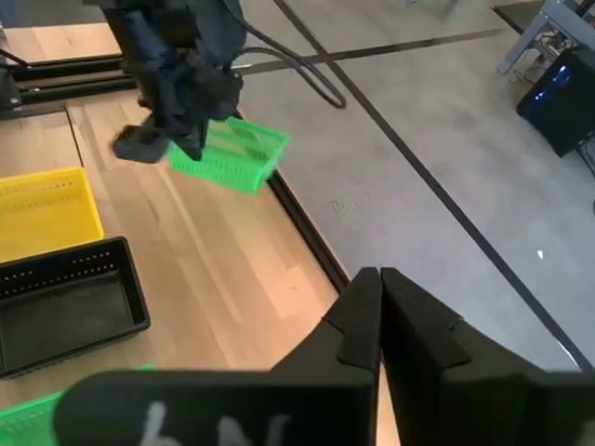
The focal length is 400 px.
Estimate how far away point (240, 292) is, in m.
0.573
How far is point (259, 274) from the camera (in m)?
0.598
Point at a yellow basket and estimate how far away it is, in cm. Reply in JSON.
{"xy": [5, 219], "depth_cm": 48.4}
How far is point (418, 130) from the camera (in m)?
2.175
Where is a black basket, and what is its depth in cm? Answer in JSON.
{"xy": [50, 305], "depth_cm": 44.9}
